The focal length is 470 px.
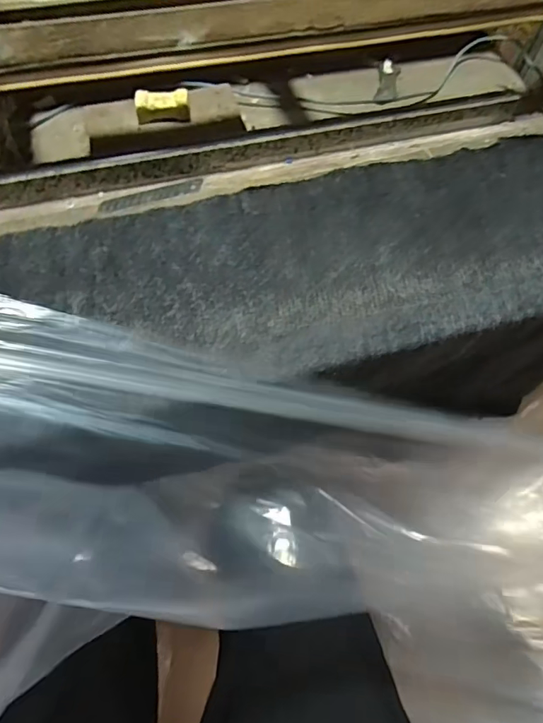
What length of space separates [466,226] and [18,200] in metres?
0.40

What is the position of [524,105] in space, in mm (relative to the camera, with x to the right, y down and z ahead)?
(273, -277, 512)

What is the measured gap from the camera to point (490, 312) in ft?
1.28

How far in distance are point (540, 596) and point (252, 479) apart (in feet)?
1.42

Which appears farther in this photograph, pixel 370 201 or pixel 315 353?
pixel 370 201

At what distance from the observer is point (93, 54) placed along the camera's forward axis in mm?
349

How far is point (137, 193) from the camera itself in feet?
1.44

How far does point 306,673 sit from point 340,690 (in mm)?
31

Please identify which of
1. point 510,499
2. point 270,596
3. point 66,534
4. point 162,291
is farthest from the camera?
point 510,499

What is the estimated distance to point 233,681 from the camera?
41.1cm

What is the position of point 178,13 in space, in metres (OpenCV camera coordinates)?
(-0.068, -0.255, 0.347)

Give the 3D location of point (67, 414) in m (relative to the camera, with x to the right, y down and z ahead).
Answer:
(-0.102, 0.027, 0.237)

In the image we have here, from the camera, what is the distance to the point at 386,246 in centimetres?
41.8

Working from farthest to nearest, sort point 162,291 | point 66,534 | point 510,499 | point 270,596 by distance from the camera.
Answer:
1. point 510,499
2. point 270,596
3. point 162,291
4. point 66,534

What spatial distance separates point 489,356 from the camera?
45.8 centimetres

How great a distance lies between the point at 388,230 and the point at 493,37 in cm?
32.2

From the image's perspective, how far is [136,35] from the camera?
1.143 feet

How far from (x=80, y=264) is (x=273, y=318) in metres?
0.17

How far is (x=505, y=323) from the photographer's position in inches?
15.35

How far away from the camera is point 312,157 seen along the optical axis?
1.542 feet

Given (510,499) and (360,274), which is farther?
(510,499)

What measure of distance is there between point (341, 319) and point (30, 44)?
300mm

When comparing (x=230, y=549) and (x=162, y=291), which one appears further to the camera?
(x=230, y=549)
